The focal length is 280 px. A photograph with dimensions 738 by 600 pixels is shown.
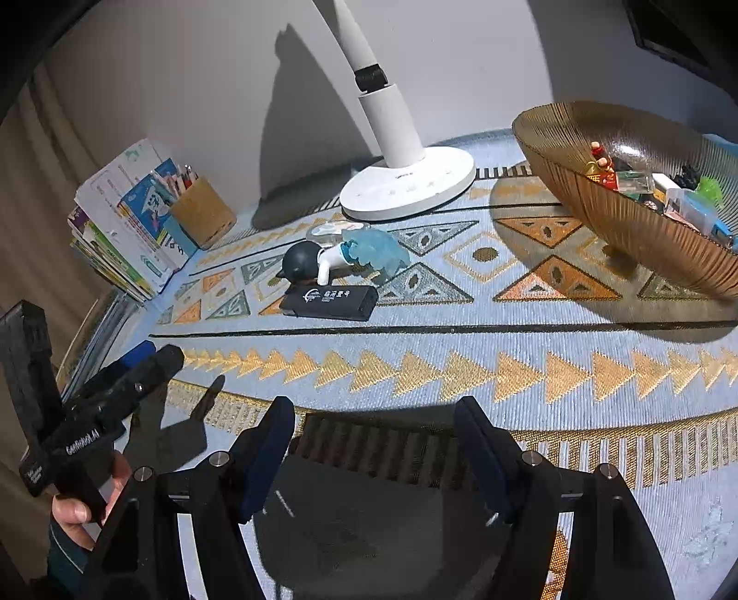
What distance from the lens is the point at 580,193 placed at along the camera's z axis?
102 millimetres

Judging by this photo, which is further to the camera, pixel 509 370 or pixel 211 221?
pixel 211 221

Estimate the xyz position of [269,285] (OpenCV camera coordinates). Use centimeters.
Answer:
(-10.5, -4.2, 27.4)

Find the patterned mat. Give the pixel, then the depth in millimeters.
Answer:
[461,369], 143 millimeters

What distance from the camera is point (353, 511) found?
11.8cm

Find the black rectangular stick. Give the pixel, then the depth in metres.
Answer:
(330,300), 0.200 metres

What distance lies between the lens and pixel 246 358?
0.718 feet

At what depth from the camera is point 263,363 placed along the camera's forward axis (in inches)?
8.11

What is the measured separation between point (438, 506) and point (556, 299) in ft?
0.43

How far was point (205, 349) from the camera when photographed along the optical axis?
0.26 m

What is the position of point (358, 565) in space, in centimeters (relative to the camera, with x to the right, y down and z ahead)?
(-0.7, 11.2, 9.8)

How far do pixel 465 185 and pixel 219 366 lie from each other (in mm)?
283

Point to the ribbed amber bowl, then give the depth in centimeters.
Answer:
(600, 203), 9.1 centimeters

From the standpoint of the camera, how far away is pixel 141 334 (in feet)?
1.25

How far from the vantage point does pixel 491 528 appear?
0.296ft

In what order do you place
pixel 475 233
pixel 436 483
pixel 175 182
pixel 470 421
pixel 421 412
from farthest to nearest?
pixel 175 182
pixel 475 233
pixel 421 412
pixel 436 483
pixel 470 421

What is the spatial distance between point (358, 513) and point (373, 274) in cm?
16.6

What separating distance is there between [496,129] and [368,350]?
1.099 ft

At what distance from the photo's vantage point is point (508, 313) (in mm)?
152

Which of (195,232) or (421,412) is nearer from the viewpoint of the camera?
(421,412)
